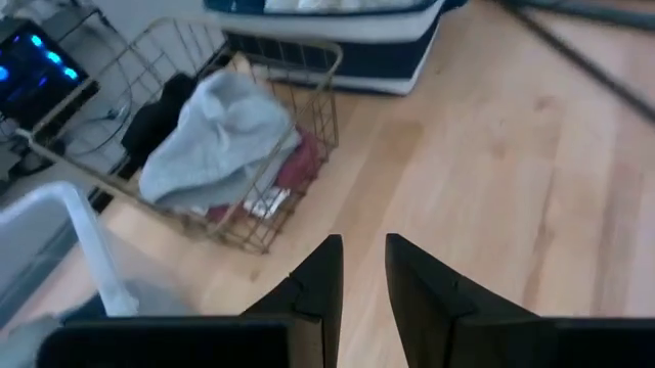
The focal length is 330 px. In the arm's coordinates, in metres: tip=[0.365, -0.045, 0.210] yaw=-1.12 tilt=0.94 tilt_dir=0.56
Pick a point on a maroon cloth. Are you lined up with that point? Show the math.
Maroon cloth: at (298, 163)
Spot straight below the gripper: (378, 343)
Error right in the picture ~ -0.072 m
Error up in the picture ~ 0.177 m
Picture right, in the arm's axes = (cos(yaw), sin(yaw)) = (cos(-1.12), sin(-1.12)) = (0.436, -0.900)
Picture up, in the arm's axes = (-sin(yaw), cos(yaw)) = (0.900, 0.436)
Move = error right * picture right + error up * picture up = -0.072 * (0.436, -0.900) + 0.177 * (0.900, 0.436) = (0.128, 0.142) m
Goal = tip + move = (0.365, -0.045) + (0.128, 0.142) = (0.493, 0.097) m
Length of the move = sqrt(0.128**2 + 0.142**2) = 0.191 m
Lined up (within 0.02 m)? 0.191 >= 0.02, so no
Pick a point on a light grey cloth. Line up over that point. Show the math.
Light grey cloth: at (221, 133)
Spot straight below the gripper: (378, 343)
Error right in the picture ~ -0.136 m
Error up in the picture ~ 0.178 m
Picture right, in the arm's axes = (cos(yaw), sin(yaw)) = (cos(-1.12), sin(-1.12)) = (0.436, -0.900)
Picture up, in the arm's axes = (-sin(yaw), cos(yaw)) = (0.900, 0.436)
Move = error right * picture right + error up * picture up = -0.136 * (0.436, -0.900) + 0.178 * (0.900, 0.436) = (0.101, 0.200) m
Goal = tip + move = (0.365, -0.045) + (0.101, 0.200) = (0.466, 0.155) m
Length of the move = sqrt(0.101**2 + 0.200**2) = 0.224 m
Lined up already (within 0.02 m)? 0.224 >= 0.02, so no
